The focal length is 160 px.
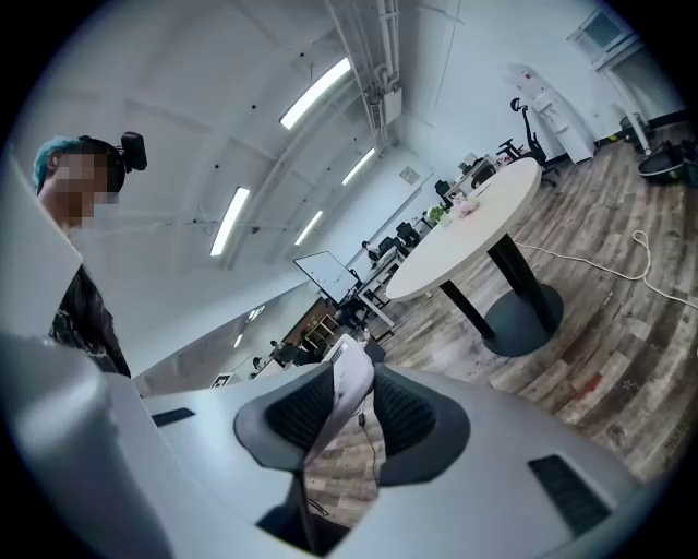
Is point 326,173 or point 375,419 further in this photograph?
point 326,173

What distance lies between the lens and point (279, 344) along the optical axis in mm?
5544

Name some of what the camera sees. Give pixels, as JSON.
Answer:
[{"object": "pale strip", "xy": [347, 391]}]

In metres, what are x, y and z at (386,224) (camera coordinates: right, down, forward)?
(1.216, -2.040, 5.603)

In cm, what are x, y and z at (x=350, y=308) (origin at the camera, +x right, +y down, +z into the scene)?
(-4.4, 67.0, 409.2)

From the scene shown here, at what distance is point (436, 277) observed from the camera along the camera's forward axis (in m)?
0.48

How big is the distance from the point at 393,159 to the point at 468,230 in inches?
245.54

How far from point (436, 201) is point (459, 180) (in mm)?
2228

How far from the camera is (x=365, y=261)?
597.7 cm

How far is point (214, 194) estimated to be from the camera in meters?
2.33

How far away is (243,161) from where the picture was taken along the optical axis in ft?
7.56

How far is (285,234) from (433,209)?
5078 millimetres

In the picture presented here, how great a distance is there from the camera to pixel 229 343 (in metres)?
5.75

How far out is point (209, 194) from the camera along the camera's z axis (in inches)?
88.67

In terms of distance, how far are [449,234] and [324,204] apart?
18.034 ft

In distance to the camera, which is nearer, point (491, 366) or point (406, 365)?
point (491, 366)

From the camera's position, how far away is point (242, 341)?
19.762 ft

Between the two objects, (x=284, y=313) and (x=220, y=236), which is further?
(x=284, y=313)
